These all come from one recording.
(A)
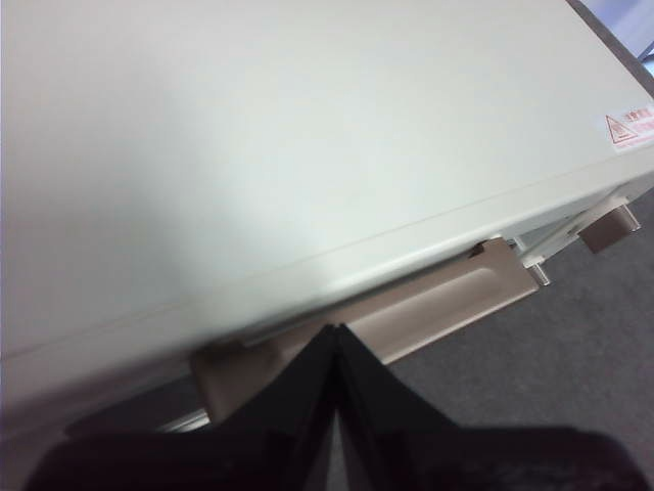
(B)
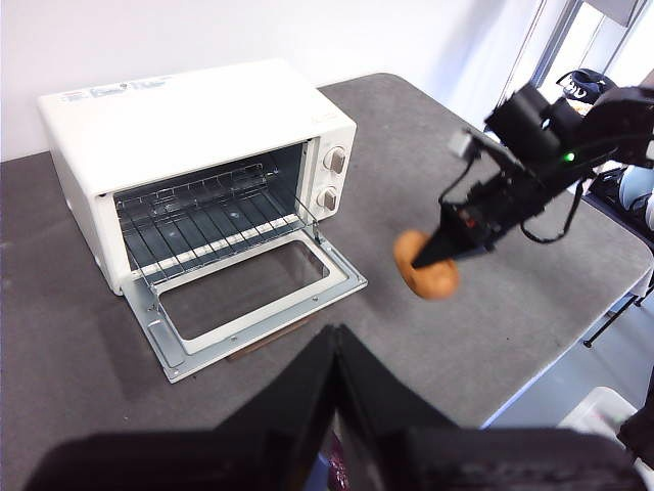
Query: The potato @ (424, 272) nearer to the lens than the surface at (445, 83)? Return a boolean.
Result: True
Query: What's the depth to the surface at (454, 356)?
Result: 0.650 m
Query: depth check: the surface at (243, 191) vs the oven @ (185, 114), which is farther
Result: The surface at (243, 191)
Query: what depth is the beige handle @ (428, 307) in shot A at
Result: 0.176 m
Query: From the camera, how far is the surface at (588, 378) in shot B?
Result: 1.655 m
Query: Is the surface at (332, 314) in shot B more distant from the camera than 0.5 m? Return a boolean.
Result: True
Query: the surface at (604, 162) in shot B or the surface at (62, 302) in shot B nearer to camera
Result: The surface at (604, 162) in shot B
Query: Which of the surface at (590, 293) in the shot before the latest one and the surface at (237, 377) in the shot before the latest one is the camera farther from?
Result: The surface at (590, 293) in the shot before the latest one
